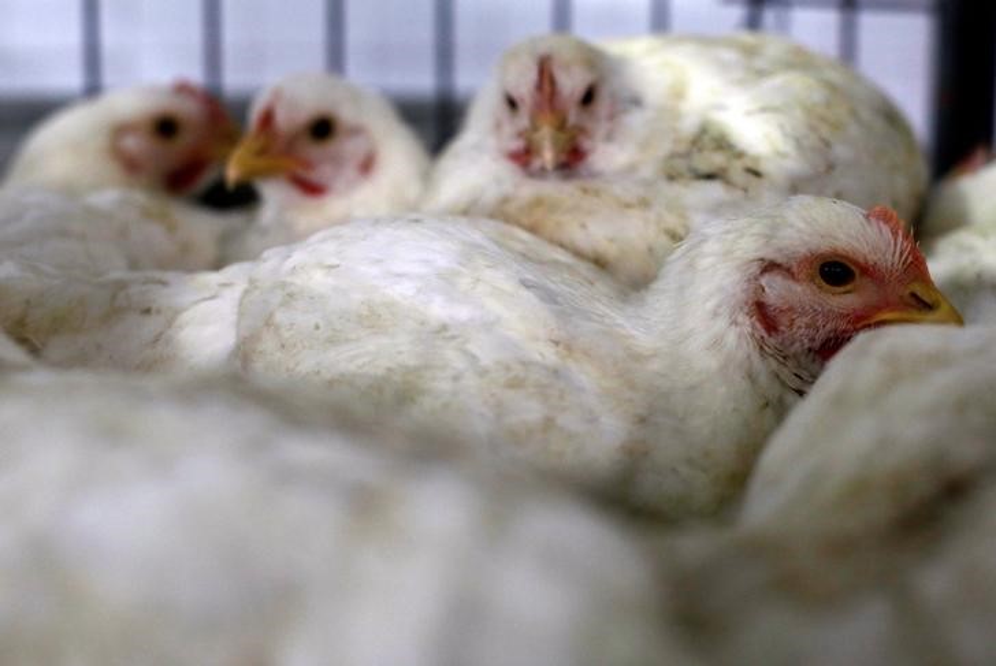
the chicken at (666, 141) distance from viewpoint (mm)	951
